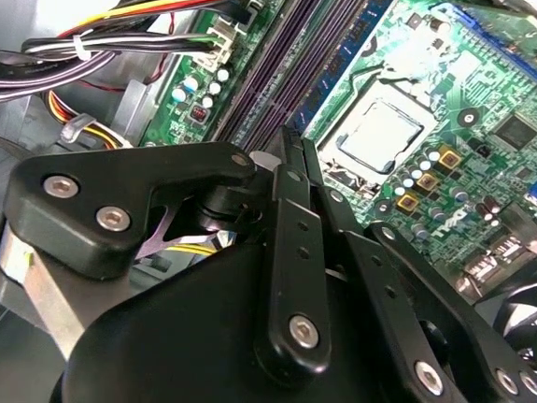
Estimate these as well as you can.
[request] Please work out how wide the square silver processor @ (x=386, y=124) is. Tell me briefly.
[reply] A gripper closing on the square silver processor @ (x=386, y=124) needs an opening of about 55 mm.
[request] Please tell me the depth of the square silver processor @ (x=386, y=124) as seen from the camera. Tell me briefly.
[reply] Relative to the camera, the square silver processor @ (x=386, y=124) sits at a depth of 210 mm.
